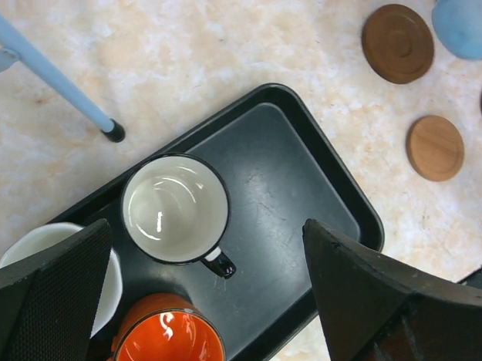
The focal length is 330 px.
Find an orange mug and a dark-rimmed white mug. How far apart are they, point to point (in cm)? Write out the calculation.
Orange mug: at (168, 339), depth: about 33.3 cm
Dark-rimmed white mug: at (159, 211), depth: about 34.2 cm
Offset in the image plane: about 12.8 cm
Depth offset = 34.2 - 33.3 = 0.9 cm
Straight-line distance = sqrt(offset in the image plane^2 + depth offset^2) = sqrt(12.8^2 + 0.9^2) = 12.8 cm
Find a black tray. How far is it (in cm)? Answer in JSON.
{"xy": [261, 142], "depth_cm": 39.1}
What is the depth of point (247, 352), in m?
0.35
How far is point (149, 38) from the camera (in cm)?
37.6
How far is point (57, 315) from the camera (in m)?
0.10
